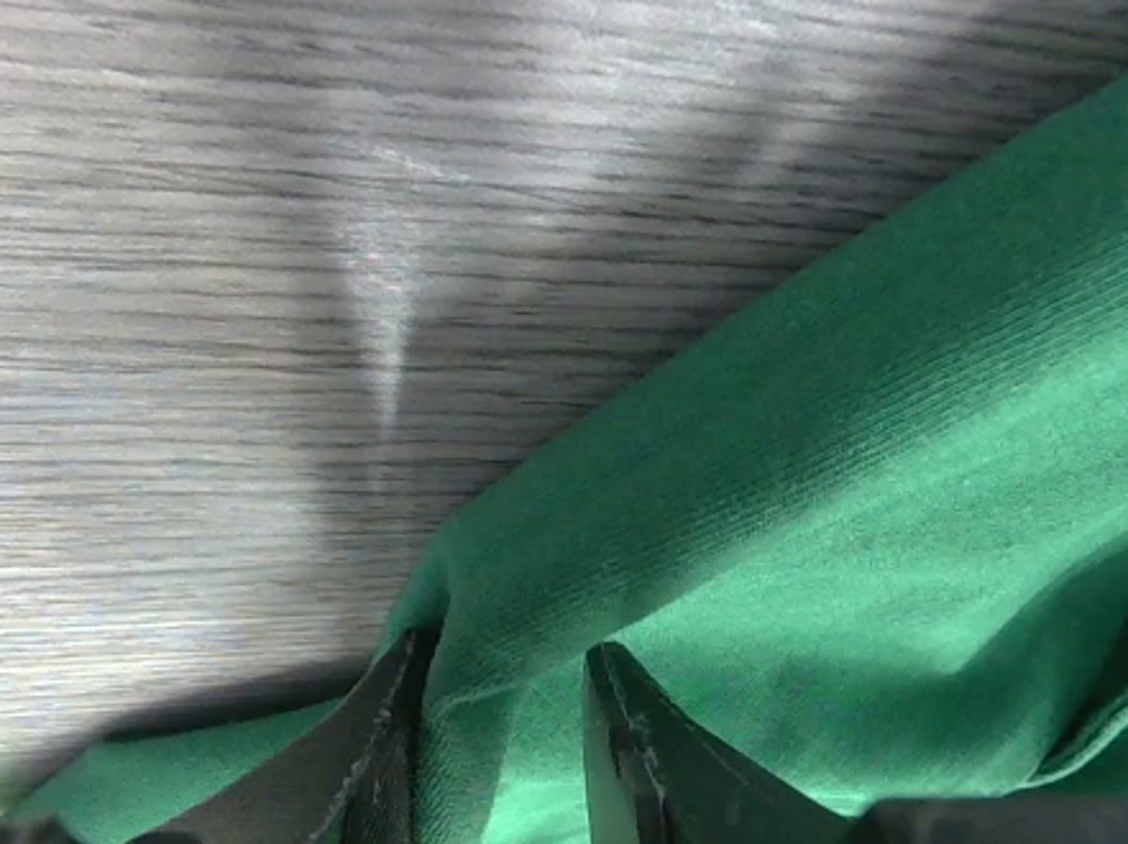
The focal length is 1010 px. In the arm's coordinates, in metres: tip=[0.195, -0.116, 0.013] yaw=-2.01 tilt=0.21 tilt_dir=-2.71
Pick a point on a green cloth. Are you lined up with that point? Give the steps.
Green cloth: at (927, 523)
Spot straight below the gripper: (512, 650)
Offset right in the image: about 0.061 m
Offset up in the image: about 0.016 m
Image right, in the arm's axes = (cos(yaw), sin(yaw)) = (cos(-2.01), sin(-2.01)) = (-0.425, -0.905)
Image up, in the arm's axes = (-sin(yaw), cos(yaw)) = (0.905, -0.425)
Move = offset right * image right + offset up * image up = 0.061 * (-0.425, -0.905) + 0.016 * (0.905, -0.425) = (-0.011, -0.062) m
New position = tip + move = (0.195, -0.116) + (-0.011, -0.062) = (0.184, -0.178) m
Length of the move = sqrt((-0.011)^2 + (-0.062)^2) = 0.063 m
Lined up (within 0.02 m)? 0.063 >= 0.02, so no
